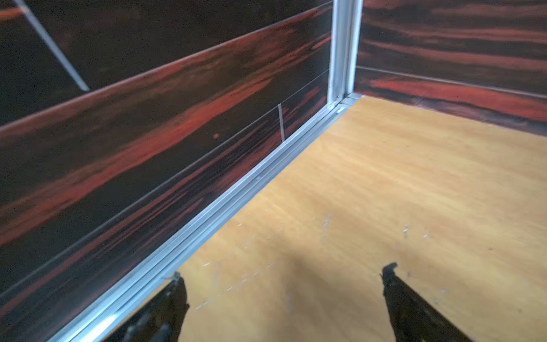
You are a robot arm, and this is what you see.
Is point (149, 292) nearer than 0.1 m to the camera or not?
No
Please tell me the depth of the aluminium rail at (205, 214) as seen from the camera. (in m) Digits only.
0.290
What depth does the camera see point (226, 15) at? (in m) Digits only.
0.250
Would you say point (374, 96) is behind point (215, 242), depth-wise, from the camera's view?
Yes
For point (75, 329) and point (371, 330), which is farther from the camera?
point (75, 329)
